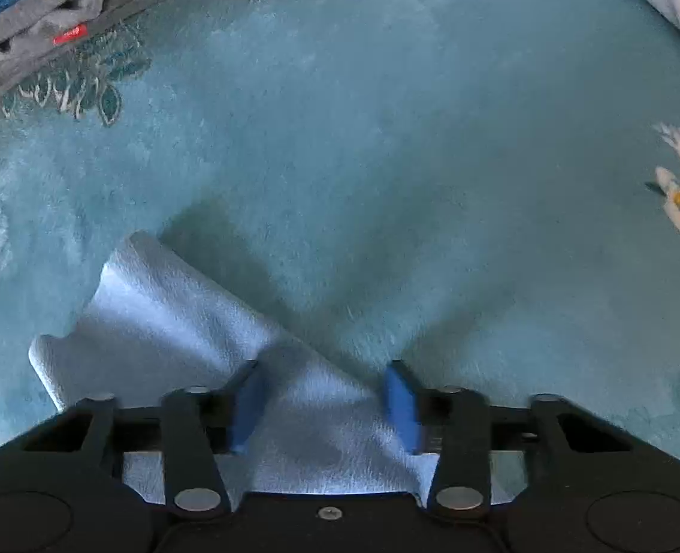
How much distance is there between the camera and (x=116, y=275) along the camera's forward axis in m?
0.15

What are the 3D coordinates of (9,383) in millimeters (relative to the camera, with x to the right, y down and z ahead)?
(-146, 49, 154)

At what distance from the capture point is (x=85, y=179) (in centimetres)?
18.0

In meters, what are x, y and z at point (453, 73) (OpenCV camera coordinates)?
(0.059, -0.103, 0.207)

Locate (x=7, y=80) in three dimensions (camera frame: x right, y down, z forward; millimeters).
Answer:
(-191, -111, 185)

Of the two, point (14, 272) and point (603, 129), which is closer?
point (14, 272)

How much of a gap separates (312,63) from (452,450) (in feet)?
0.63

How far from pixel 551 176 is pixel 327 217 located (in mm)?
111

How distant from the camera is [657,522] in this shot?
47mm

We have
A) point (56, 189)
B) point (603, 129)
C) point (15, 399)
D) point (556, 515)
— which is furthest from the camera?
point (603, 129)

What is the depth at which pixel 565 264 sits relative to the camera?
0.603 ft

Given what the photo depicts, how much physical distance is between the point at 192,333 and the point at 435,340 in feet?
0.30

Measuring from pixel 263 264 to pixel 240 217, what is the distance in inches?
0.90

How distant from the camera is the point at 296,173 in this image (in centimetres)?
18.7

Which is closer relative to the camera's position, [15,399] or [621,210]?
[15,399]

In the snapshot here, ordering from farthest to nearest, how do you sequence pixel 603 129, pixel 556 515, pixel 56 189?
pixel 603 129, pixel 56 189, pixel 556 515

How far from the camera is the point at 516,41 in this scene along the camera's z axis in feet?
0.71

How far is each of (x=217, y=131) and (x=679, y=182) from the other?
256mm

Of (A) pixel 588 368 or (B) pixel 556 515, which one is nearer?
(B) pixel 556 515

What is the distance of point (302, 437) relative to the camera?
0.15m

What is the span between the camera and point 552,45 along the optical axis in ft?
0.72

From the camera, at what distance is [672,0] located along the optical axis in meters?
0.21

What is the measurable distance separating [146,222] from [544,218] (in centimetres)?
17.7
